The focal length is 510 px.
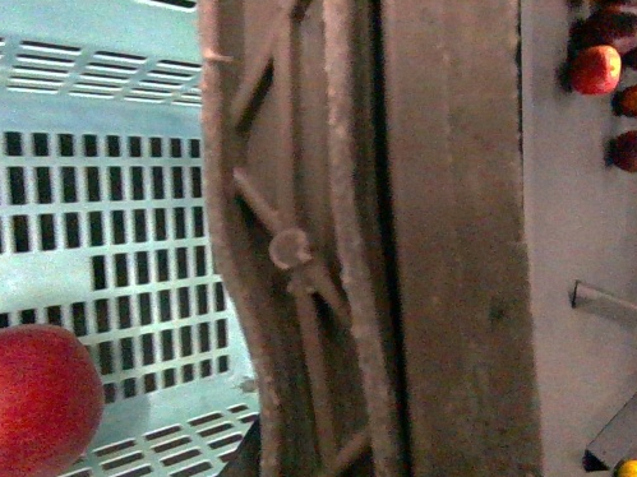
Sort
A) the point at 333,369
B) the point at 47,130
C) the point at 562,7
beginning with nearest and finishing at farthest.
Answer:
the point at 333,369
the point at 47,130
the point at 562,7

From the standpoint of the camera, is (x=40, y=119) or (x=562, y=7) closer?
(x=40, y=119)

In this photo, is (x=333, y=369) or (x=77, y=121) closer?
(x=333, y=369)

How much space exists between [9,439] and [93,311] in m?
0.095

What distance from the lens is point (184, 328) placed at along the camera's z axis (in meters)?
0.346

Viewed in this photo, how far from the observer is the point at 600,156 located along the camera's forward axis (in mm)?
898

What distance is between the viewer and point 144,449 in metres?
0.288

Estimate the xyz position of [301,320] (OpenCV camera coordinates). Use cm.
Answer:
(-0.2, 1.2, 7.6)

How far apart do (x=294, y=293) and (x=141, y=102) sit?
27.6 cm

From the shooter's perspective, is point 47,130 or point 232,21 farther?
point 47,130

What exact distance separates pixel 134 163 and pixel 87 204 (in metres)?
0.038

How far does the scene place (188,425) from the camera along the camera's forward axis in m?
0.316

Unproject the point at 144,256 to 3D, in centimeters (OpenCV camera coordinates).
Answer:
(-11.3, 1.2, 32.9)

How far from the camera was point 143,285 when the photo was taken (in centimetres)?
32.8

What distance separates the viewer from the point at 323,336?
76 mm

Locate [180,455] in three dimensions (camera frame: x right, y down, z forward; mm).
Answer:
(-78, 123, 284)

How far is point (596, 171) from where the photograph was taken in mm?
893

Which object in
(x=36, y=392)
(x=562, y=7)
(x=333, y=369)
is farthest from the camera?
(x=562, y=7)

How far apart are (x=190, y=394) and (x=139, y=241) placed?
11.0 cm

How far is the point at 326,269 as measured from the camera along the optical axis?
74 millimetres

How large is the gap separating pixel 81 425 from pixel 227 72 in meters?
0.234

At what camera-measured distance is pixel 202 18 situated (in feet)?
0.250
